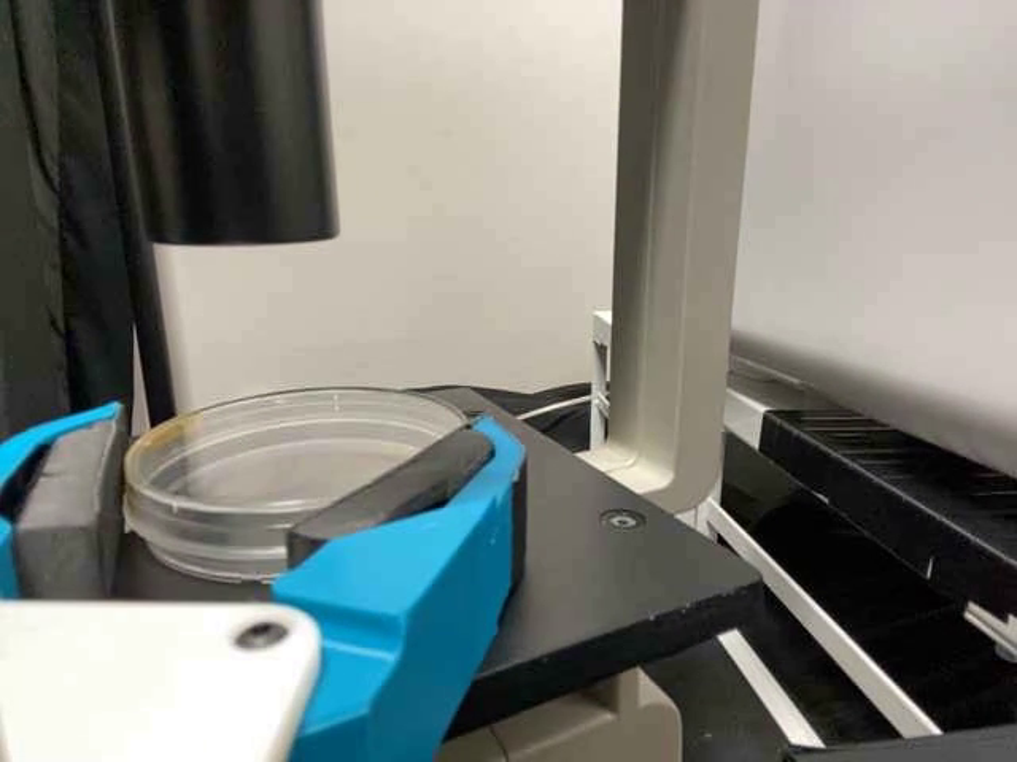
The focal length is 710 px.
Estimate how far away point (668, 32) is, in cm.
21.4
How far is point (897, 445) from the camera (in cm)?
32.0
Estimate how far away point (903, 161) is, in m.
0.266
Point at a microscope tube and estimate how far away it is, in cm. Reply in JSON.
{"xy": [240, 129], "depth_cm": 15.2}
